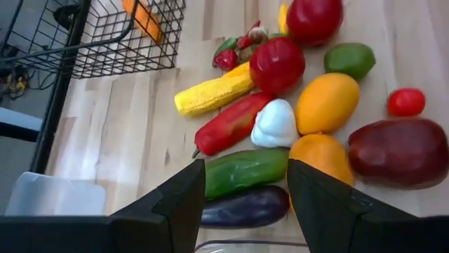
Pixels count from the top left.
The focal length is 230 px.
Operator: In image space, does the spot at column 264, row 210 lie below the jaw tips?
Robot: Yes.
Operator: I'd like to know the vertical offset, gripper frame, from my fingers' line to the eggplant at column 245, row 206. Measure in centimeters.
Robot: Down by 11.1 cm.
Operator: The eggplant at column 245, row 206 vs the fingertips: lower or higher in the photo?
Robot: Lower.
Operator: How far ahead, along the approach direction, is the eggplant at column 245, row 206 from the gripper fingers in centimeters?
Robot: 11.1 cm.
